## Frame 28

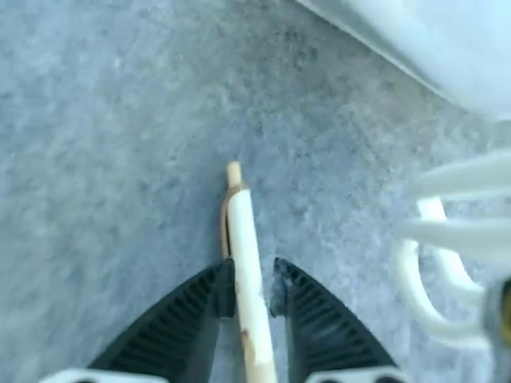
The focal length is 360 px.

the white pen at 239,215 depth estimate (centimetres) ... 12
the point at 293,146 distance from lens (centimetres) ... 16
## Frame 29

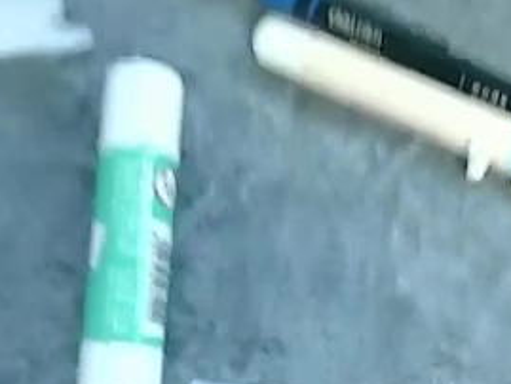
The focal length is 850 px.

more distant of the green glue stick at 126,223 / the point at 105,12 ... point at 105,12
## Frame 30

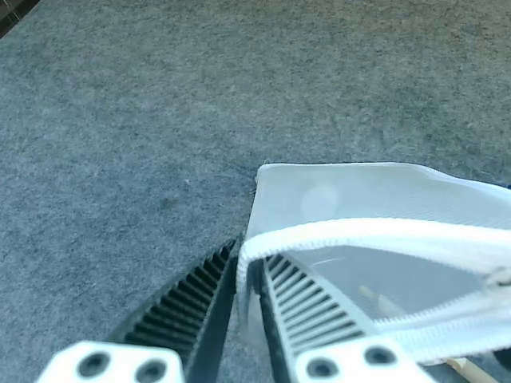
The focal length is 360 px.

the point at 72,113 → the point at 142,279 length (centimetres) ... 19
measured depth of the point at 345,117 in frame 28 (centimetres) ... 17
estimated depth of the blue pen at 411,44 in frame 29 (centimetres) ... 22
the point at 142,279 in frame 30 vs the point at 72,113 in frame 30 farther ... point at 72,113 in frame 30
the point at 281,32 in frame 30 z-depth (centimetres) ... 40
